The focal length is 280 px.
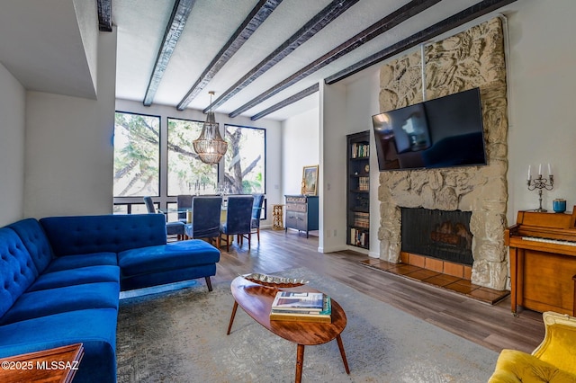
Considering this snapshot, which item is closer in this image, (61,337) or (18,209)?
(61,337)

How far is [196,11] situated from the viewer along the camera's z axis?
3000mm

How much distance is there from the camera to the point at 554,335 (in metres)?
1.27

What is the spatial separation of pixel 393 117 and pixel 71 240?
421cm

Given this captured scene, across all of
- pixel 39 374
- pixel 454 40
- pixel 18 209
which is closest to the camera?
pixel 39 374

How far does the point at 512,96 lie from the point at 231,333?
147 inches

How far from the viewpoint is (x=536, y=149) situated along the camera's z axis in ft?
9.37

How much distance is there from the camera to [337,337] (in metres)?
1.62

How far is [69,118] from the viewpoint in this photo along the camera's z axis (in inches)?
128

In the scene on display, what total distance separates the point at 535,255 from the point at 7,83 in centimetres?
504

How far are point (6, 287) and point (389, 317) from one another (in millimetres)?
2853

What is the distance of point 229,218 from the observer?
5.02m

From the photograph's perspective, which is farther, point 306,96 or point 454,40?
point 306,96

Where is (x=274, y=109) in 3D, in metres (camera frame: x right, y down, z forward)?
(-0.34, -2.01, 6.75)

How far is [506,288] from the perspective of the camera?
10.1 ft

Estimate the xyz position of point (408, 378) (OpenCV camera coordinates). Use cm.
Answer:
(74, 116, 172)

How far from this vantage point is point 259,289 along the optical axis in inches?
84.4

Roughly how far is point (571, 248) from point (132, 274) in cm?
384

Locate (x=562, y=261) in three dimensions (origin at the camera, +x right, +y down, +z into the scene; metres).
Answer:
(2.41, 0.61, 2.43)

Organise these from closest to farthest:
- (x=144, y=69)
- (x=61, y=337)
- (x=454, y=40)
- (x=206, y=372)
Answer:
1. (x=61, y=337)
2. (x=206, y=372)
3. (x=454, y=40)
4. (x=144, y=69)

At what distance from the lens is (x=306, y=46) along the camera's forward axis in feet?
12.4

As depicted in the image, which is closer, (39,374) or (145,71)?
(39,374)

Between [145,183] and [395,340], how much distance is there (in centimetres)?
602
